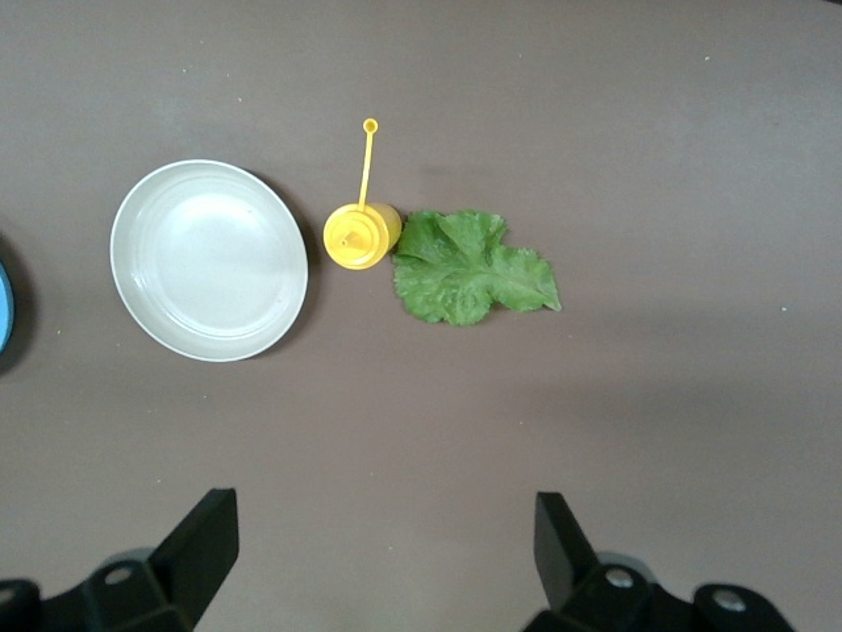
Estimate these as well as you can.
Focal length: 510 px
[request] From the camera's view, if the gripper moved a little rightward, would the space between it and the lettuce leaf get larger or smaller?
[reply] Smaller.
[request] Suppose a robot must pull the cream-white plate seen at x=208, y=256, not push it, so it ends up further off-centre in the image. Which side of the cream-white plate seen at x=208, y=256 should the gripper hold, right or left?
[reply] Left.
